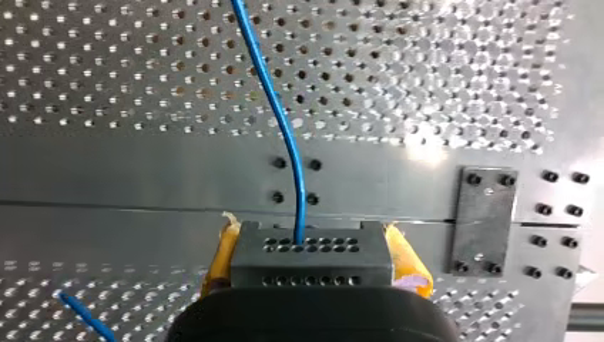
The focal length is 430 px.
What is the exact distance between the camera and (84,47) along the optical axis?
344 millimetres

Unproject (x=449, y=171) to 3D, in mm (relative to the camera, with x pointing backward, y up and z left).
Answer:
(-379, 10, -128)

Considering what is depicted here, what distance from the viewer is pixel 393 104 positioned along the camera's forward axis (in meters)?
0.368

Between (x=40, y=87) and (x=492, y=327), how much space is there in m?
0.449

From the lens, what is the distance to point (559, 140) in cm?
38.0

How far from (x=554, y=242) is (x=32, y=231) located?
0.463 meters

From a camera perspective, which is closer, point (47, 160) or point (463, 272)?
point (47, 160)

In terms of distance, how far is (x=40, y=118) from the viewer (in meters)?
0.353

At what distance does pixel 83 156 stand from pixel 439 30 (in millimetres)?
313

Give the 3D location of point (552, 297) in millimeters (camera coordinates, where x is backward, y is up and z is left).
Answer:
(-405, -107, -233)

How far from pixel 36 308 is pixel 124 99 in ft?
0.662

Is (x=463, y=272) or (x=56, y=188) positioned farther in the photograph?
(x=463, y=272)

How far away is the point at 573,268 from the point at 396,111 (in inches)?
8.80

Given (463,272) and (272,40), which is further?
(463,272)

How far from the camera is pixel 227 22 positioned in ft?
1.134

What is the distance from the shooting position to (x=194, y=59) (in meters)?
0.349

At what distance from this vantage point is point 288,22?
13.72 inches

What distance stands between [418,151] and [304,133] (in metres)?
0.101

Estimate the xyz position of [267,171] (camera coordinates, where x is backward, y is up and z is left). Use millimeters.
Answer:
(-369, 10, 32)

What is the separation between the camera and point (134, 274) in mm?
379

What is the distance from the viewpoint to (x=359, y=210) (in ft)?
1.248
